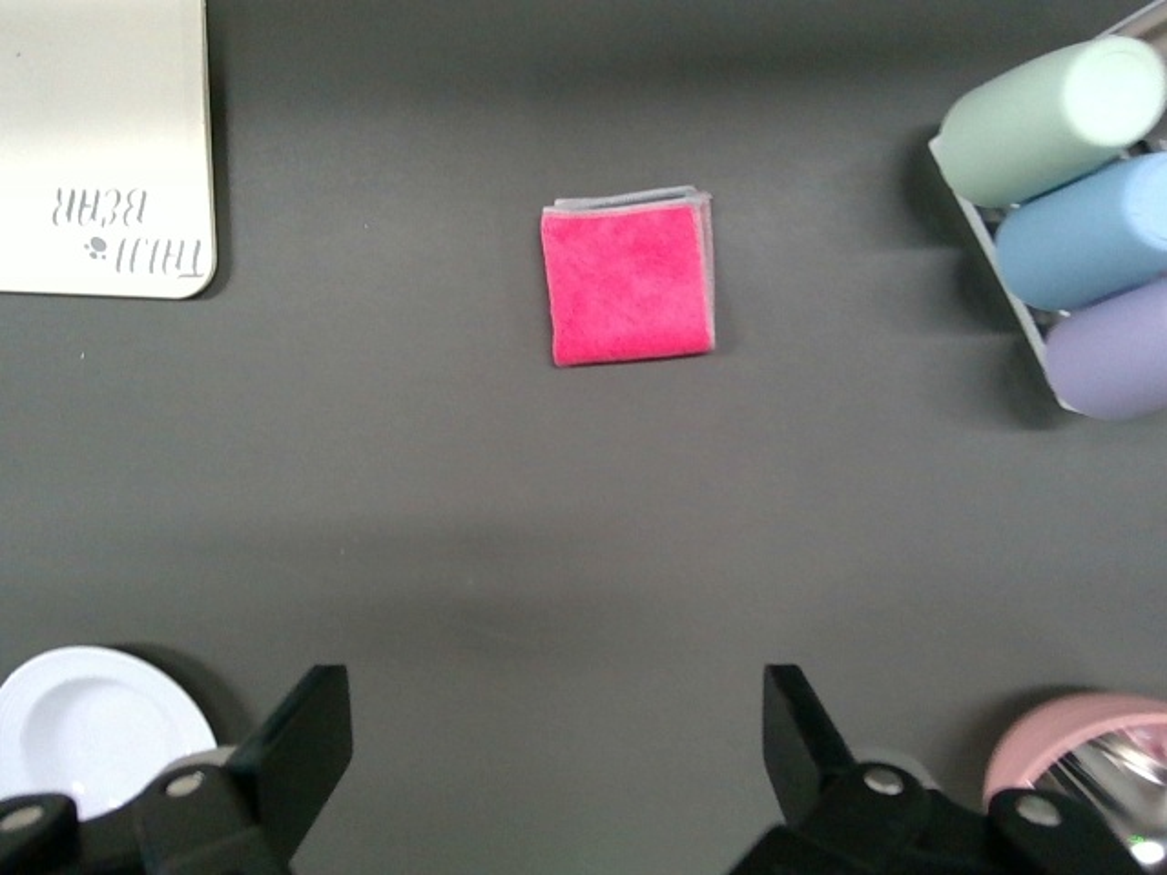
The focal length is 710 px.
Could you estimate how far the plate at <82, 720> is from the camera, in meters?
0.639 m, roughly.
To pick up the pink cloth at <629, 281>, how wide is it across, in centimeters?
12.4 cm
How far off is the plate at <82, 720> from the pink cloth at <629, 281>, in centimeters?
Roughly 63.0 cm.
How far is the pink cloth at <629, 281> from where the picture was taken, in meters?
The depth is 0.520 m.
